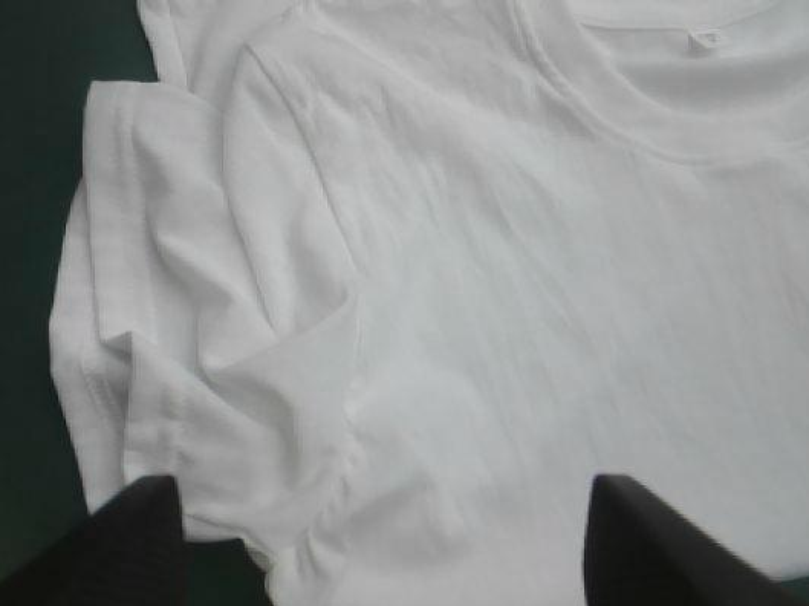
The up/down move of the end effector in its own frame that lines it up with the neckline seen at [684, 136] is 0.034 metres up.
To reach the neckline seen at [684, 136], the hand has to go right.
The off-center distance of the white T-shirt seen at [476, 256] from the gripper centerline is 0.036 metres to the right.
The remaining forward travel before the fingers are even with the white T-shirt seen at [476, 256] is 0.186 metres.
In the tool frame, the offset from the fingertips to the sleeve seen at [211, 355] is 0.061 metres to the left, 0.031 metres down and 0.146 metres forward.
